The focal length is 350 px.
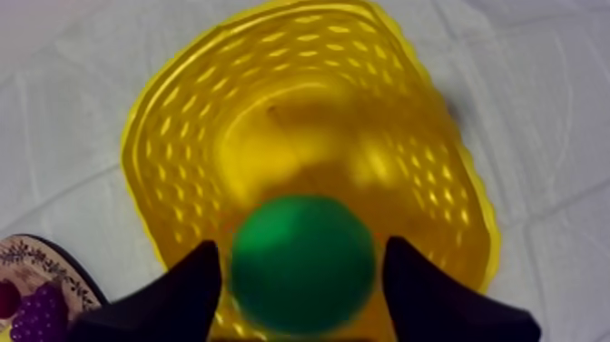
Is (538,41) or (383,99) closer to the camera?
(383,99)

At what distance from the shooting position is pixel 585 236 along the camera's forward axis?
0.830 ft

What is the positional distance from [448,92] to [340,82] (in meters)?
0.090

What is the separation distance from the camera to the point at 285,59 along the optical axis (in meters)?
0.249

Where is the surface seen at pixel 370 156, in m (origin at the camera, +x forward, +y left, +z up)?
(0.274, -0.044, 0.012)

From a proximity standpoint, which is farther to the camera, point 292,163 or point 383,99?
point 292,163

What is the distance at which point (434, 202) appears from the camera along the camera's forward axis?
234 millimetres

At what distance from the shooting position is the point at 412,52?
178 mm

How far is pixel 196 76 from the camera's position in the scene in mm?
212

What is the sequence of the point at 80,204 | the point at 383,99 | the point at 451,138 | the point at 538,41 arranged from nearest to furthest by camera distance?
the point at 451,138
the point at 383,99
the point at 538,41
the point at 80,204

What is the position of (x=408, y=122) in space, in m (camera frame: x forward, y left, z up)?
(0.225, -0.062, 0.033)

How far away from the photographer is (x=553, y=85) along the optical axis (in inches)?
10.35

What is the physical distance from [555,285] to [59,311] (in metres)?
0.487

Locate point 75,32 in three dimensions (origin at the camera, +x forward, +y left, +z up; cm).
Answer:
(31.3, 27.4, 16.1)

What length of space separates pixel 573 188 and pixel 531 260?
7.7 centimetres

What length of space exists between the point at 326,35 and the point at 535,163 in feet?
0.670

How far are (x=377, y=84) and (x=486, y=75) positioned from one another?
0.110 metres

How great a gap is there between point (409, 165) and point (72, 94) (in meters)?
0.345

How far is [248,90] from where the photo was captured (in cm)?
26.7

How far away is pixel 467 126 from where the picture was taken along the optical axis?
10.61 inches

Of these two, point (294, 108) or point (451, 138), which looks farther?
point (294, 108)

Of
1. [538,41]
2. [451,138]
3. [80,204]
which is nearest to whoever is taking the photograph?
[451,138]

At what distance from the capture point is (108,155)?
0.299 meters
